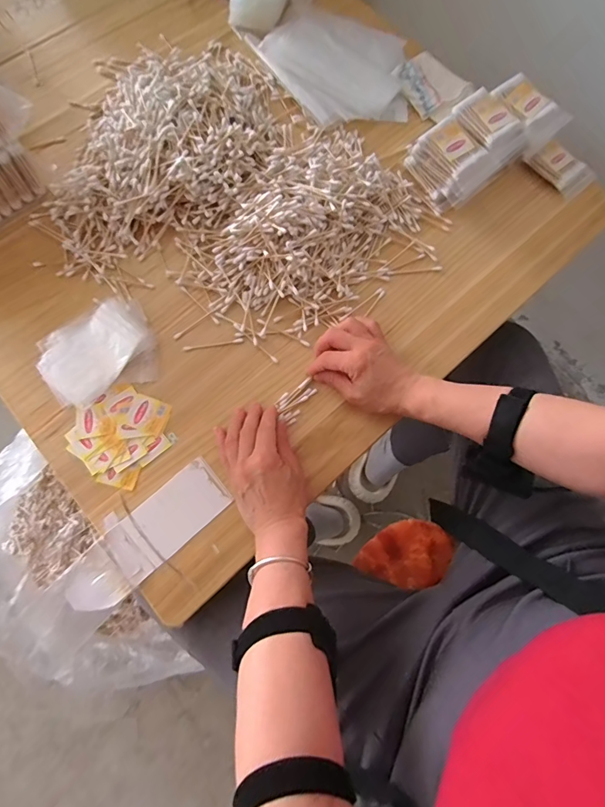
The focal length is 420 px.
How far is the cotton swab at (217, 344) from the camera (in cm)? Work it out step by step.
Opposite edges: (182, 349), (244, 340)
True size ≈ 7.3 cm
Size in the image = sqrt((244 - 182)^2 + (349 - 340)^2) = 63 px
Depth = focal length * true size / size in the image = 420 * 7.3 / 63 = 48.7 cm
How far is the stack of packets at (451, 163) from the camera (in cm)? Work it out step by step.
Opposite edges: (425, 132), (474, 194)
True size ≈ 9.7 cm
Size in the image = sqrt((474 - 425)^2 + (194 - 132)^2) = 79 px
Depth = focal length * true size / size in the image = 420 * 9.7 / 79 = 51.6 cm
